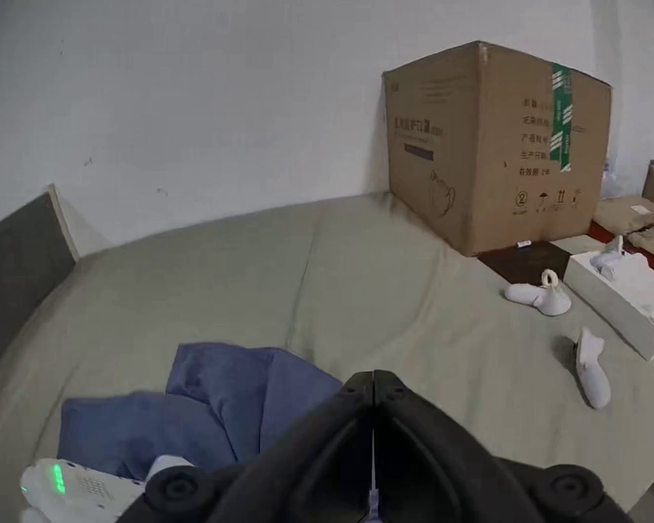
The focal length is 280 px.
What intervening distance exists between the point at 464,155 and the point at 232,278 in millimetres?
613

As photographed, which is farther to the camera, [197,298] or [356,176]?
[356,176]

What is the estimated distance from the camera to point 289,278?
62.4cm

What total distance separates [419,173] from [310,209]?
0.416 meters

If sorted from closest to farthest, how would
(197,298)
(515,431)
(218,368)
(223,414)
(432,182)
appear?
1. (515,431)
2. (223,414)
3. (218,368)
4. (197,298)
5. (432,182)

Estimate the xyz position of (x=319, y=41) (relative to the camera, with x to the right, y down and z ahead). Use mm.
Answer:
(-61, -796, 818)

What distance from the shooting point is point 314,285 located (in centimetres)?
59.1

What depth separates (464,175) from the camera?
0.566 meters

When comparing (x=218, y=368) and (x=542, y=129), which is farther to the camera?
(x=542, y=129)

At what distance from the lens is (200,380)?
0.386 meters

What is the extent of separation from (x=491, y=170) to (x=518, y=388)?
44.9cm

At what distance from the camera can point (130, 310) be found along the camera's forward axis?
59.0 cm

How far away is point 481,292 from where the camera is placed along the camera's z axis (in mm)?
491

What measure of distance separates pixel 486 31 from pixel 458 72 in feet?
2.518

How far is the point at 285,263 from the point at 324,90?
682 mm

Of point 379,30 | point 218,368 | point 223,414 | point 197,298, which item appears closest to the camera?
point 223,414

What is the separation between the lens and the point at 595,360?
26.5cm

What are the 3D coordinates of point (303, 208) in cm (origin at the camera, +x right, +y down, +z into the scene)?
(-9.1, -19.9, 104.2)

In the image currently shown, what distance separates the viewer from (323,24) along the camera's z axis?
2.570 ft

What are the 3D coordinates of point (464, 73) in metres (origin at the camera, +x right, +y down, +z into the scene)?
(0.277, -0.405, 0.456)

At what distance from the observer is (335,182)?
1.096m

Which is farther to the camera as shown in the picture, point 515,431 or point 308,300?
point 308,300

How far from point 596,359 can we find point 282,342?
513 mm
